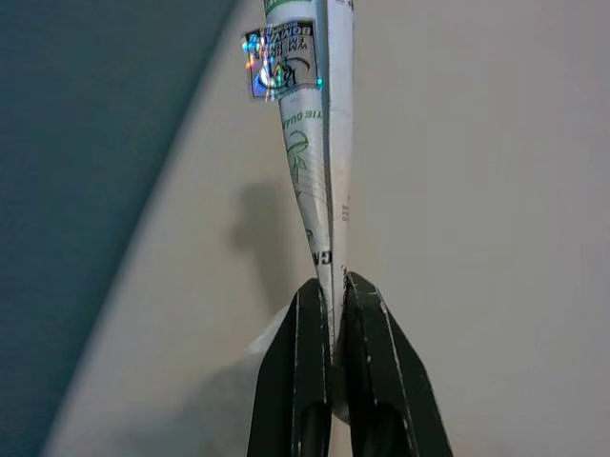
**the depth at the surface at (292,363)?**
around 73 millimeters

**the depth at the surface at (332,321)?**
around 89 millimeters

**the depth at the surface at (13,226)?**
around 183 millimeters

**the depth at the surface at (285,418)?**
around 64 millimeters

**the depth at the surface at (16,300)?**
around 181 millimeters

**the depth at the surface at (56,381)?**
around 193 millimeters

